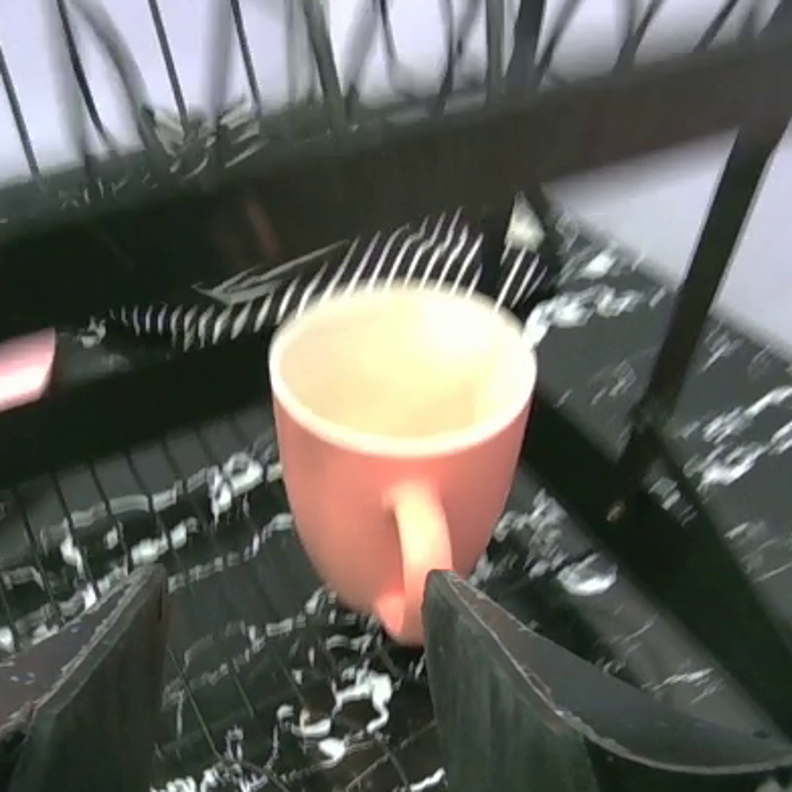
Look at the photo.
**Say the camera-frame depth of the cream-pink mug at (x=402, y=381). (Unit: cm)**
27.0 centimeters

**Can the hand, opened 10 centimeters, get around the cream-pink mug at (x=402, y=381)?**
yes

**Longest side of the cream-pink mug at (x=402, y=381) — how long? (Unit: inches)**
4.5 inches

